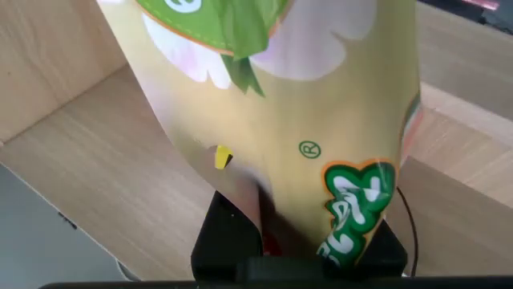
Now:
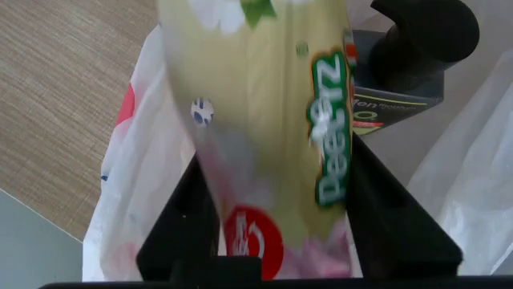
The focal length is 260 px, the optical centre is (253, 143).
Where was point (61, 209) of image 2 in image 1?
[147, 266]
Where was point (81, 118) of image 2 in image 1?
[161, 219]
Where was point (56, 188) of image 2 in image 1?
[145, 255]
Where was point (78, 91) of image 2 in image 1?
[161, 206]
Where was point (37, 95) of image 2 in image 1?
[141, 207]
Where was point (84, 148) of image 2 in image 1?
[162, 234]
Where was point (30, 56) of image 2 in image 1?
[140, 189]
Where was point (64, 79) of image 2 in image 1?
[155, 200]
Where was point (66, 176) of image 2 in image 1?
[151, 249]
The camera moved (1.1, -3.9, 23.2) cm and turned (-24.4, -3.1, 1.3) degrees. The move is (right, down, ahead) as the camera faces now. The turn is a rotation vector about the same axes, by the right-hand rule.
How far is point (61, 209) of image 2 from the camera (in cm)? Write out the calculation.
Match in image 1: (147, 266)
Lens distortion: small
Corrected for the turn = (147, 266) rotated by (24.4, 3.1, -1.3) degrees = (174, 148)
Shift in x = 174 - 61 = 113 px
Pixels from centre = 174 - 253 = -79 px
Depth = (focal length * move right - pixels from centre * move ahead) / shift = (260 * 1.1 - (-79) * 23.2) / 113 = (286 - (-1832.8)) / 113 = 2118.8 / 113 = 18.8 cm
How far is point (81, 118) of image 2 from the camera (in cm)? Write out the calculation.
Match in image 1: (161, 219)
Lens distortion: small
Corrected for the turn = (161, 219) rotated by (24.4, 3.1, -1.3) degrees = (180, 107)
Shift in x = 180 - 81 = 99 px
Pixels from centre = 180 - 253 = -73 px
Depth = (focal length * move right - pixels from centre * move ahead) / shift = (260 * 1.1 - (-73) * 23.2) / 99 = (286 - (-1693.6)) / 99 = 1979.6 / 99 = 20.0 cm
